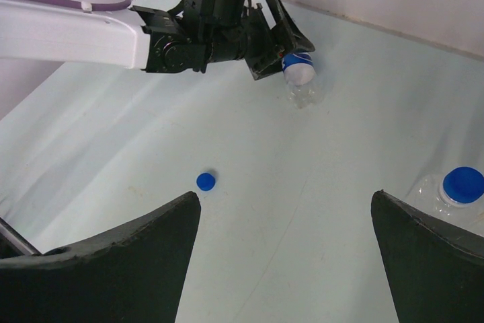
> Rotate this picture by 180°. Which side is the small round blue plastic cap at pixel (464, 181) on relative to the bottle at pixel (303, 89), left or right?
left
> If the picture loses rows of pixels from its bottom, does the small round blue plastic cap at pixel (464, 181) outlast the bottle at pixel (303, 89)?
no
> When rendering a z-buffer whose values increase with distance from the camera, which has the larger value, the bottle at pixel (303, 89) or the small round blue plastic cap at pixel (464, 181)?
the bottle
